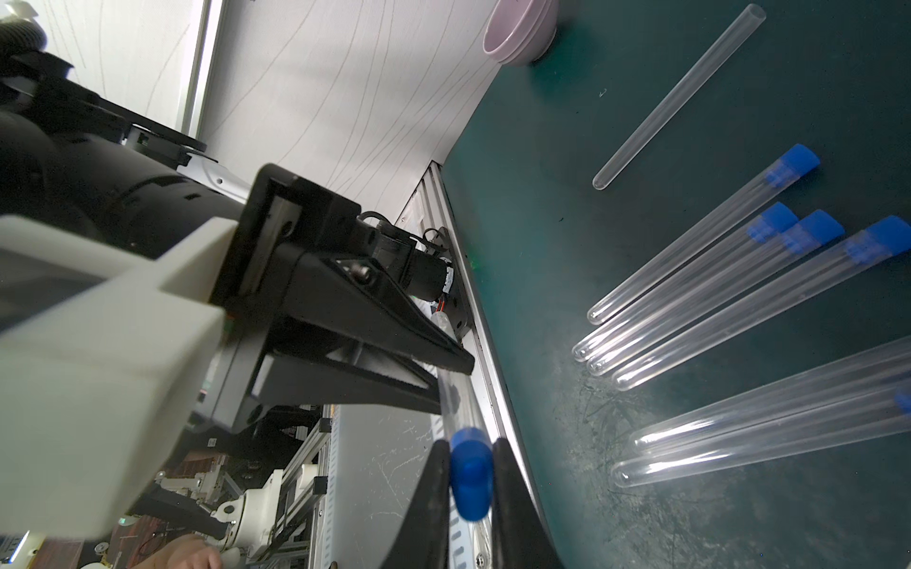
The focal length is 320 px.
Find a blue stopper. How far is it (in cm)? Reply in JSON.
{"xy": [472, 455], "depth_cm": 8.3}
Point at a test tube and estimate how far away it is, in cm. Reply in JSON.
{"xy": [798, 160], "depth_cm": 18.5}
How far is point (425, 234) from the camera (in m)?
0.55
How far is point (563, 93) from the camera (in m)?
0.39
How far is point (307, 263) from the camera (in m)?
0.11
